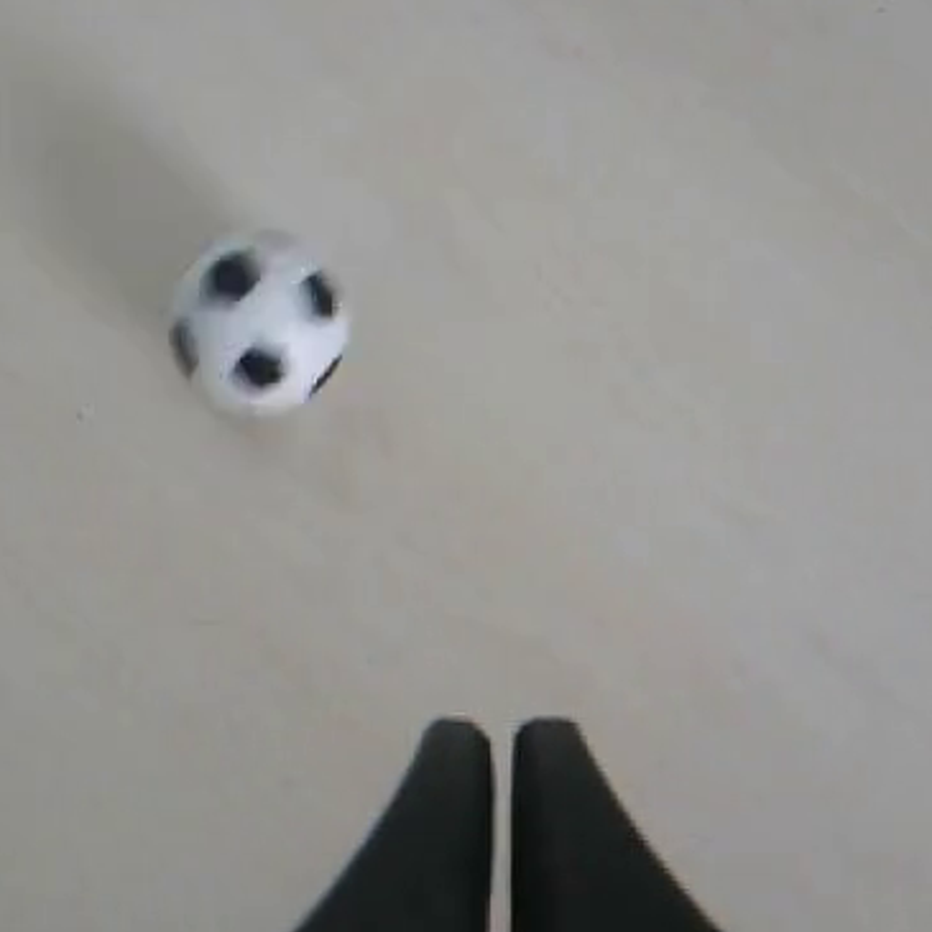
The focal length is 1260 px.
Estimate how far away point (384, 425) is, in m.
0.27
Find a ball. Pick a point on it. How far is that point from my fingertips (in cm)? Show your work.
Where the fingertips would meet: at (516, 811), depth ≈ 12.0 cm
Ball: at (256, 325), depth ≈ 26.1 cm
Ahead = object depth − fingertip depth = 26.1 − 12.0 = 14.1 cm
Right of the fingertips ≈ -5.5 cm
Down from the fingertips ≈ -6.3 cm
Total distance = √(ahead² + right² + down²) = √(14.1² + (-5.5)² + (-6.3)²) = 16.4 cm
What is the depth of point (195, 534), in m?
0.26
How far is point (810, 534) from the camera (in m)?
0.26
